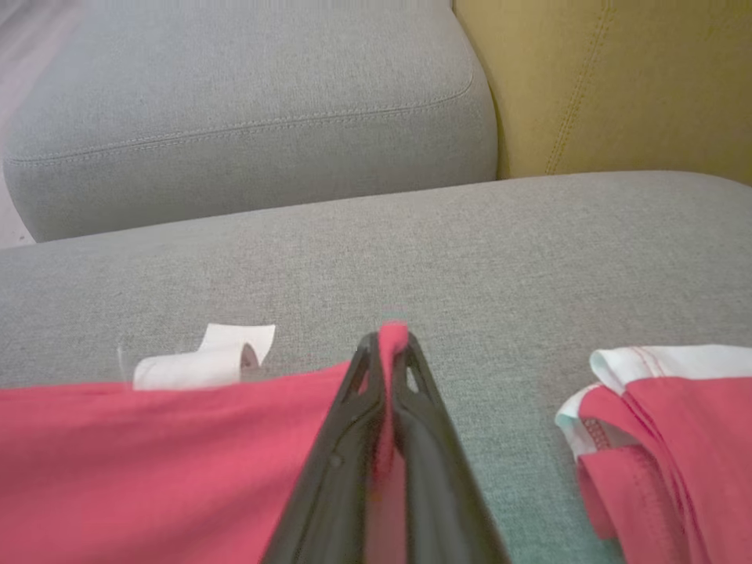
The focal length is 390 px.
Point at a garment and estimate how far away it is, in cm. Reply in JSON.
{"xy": [724, 437], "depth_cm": 11.1}
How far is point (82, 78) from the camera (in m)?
0.402
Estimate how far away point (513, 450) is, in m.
0.156
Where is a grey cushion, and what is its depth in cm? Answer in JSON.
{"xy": [210, 108], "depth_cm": 37.6}
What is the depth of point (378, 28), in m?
0.429
